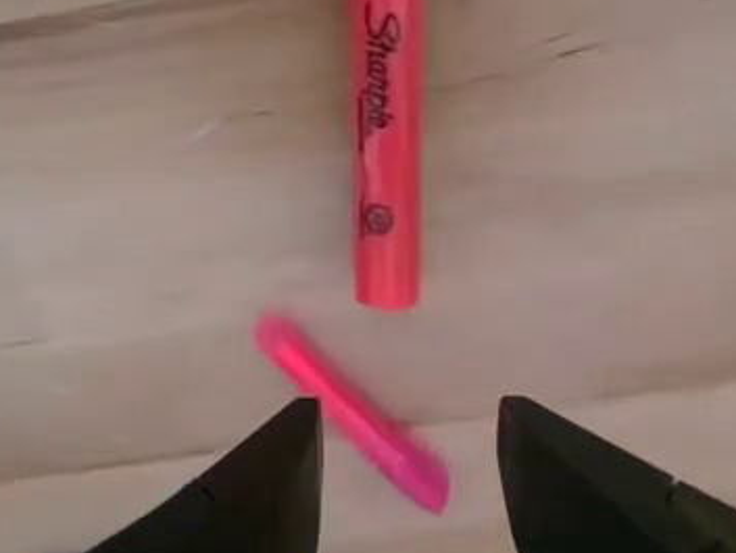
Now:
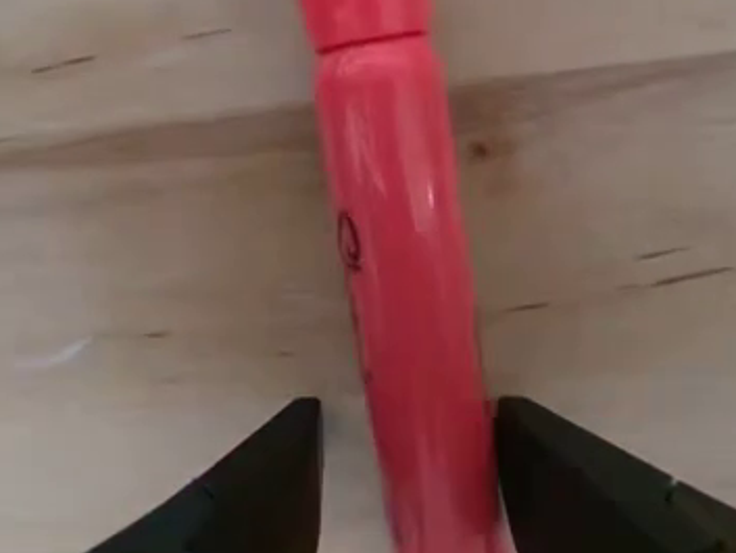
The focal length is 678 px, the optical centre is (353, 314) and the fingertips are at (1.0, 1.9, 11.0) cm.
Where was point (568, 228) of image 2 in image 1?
[504, 26]
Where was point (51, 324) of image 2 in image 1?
[193, 111]
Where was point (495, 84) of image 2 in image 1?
out of view
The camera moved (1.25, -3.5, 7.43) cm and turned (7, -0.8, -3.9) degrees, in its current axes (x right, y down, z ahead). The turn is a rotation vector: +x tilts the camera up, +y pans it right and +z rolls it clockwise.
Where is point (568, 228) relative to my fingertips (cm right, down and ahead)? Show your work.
Match in image 1: (504, 26)
Lens distortion: small
Corrected for the turn = (504, 26) rotated by (-7, 0.8, 3.9) degrees = (523, 129)
Shift in y = 129 - 228 = -99 px
Pixels from centre = 129 - 314 = -185 px
Depth = (focal length · move down - pixels from centre · move ahead) / shift = (678 · (-3.5) - (-185) · 7.43) / (-99) = (-2373 - (-1374.55)) / (-99) = -998.45 / (-99) = 10.1 cm
Right of the camera = (x - centre x) · depth / focal length = (568 - 353) · 10.1 / 678 = 3.2 cm
Down from the camera = (y - centre y) · depth / focal length = (228 - 314) · 10.1 / 678 = -1.3 cm
From the fingertips = (right, down, depth) - fingertips = (3.2, -1.3, 10.1) - (1.0, 1.9, 11.0) = (2.2, -3.2, -0.9) cm
Between the fingers? no
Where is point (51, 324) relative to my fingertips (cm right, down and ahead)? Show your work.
Match in image 1: (193, 111)
Lens distortion: small
Corrected for the turn = (193, 111) rotated by (-7, 0.8, 3.9) degrees = (218, 189)
Shift in x = 218 - 51 = 167 px
Pixels from centre = 218 - 353 = -135 px
Depth = (focal length · move right - pixels from centre · move ahead) / shift = (678 · 1.25 - (-135) · 7.43) / 167 = (847.5 - (-1003.05)) / 167 = 1850.55 / 167 = 11.1 cm
Right of the camera = (x - centre x) · depth / focal length = (51 - 353) · 11.1 / 678 = -4.9 cm
Down from the camera = (y - centre y) · depth / focal length = (324 - 314) · 11.1 / 678 = 0.2 cm
From the fingertips = (right, down, depth) - fingertips = (-4.9, 0.2, 11.1) - (1.0, 1.9, 11.0) = (-5.9, -1.7, 0.1) cm
Between the fingers? no
